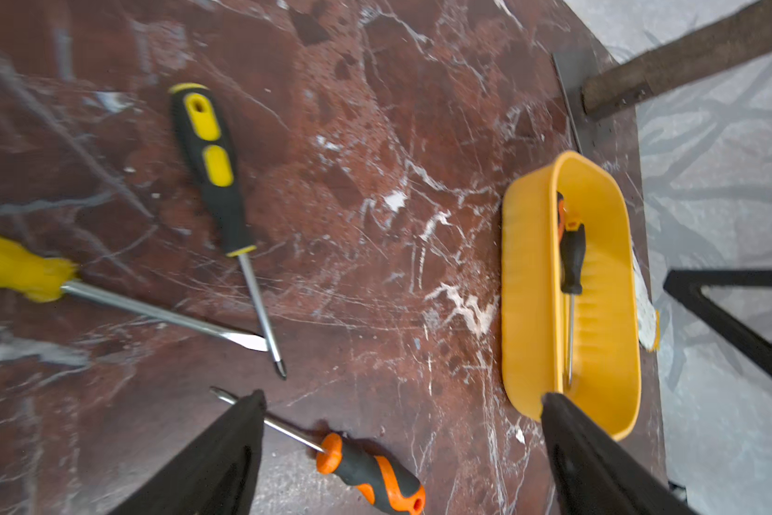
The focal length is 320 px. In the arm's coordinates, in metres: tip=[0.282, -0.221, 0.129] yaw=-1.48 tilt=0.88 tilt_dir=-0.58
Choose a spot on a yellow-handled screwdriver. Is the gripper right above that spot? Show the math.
Yellow-handled screwdriver: at (42, 274)
Going straight down, the gripper lands at: (283, 353)
Gap right in the image ~ -0.101 m
Gap up in the image ~ 0.040 m
Image right, in the arm's axes = (cos(yaw), sin(yaw)) = (cos(-1.48), sin(-1.48)) = (0.091, -0.996)
Image up, in the arm's axes = (-sin(yaw), cos(yaw)) = (0.996, 0.091)
Move = gap right * image right + gap up * image up = -0.101 * (0.091, -0.996) + 0.040 * (0.996, 0.091) = (0.031, 0.104) m
New position = tip + move = (0.282, -0.221) + (0.031, 0.104) = (0.313, -0.117) m
Distance to move = sqrt(0.031**2 + 0.104**2) = 0.109 m
Lined up (within 0.02 m)? 0.109 >= 0.02, so no
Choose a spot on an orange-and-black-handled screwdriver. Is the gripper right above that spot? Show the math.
Orange-and-black-handled screwdriver: at (391, 488)
Going straight down, the gripper lands at: (283, 353)
Gap right in the image ~ 0.063 m
Gap up in the image ~ -0.078 m
Image right, in the arm's axes = (cos(yaw), sin(yaw)) = (cos(-1.48), sin(-1.48)) = (0.091, -0.996)
Image up, in the arm's axes = (-sin(yaw), cos(yaw)) = (0.996, 0.091)
Move = gap right * image right + gap up * image up = 0.063 * (0.091, -0.996) + (-0.078) * (0.996, 0.091) = (-0.072, -0.070) m
New position = tip + move = (0.282, -0.221) + (-0.072, -0.070) = (0.210, -0.291) m
Distance to move = sqrt((-0.072)**2 + (-0.070)**2) = 0.100 m
Lined up (within 0.02 m)? 0.100 >= 0.02, so no
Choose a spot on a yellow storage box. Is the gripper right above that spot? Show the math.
Yellow storage box: at (604, 391)
Going straight down, the gripper lands at: (283, 353)
Gap right in the image ~ 0.333 m
Gap up in the image ~ -0.066 m
Image right, in the arm's axes = (cos(yaw), sin(yaw)) = (cos(-1.48), sin(-1.48)) = (0.091, -0.996)
Image up, in the arm's axes = (-sin(yaw), cos(yaw)) = (0.996, 0.091)
Move = gap right * image right + gap up * image up = 0.333 * (0.091, -0.996) + (-0.066) * (0.996, 0.091) = (-0.035, -0.338) m
New position = tip + move = (0.282, -0.221) + (-0.035, -0.338) = (0.247, -0.559) m
Distance to move = sqrt((-0.035)**2 + (-0.338)**2) = 0.340 m
Lined up (within 0.02 m)? 0.340 >= 0.02, so no
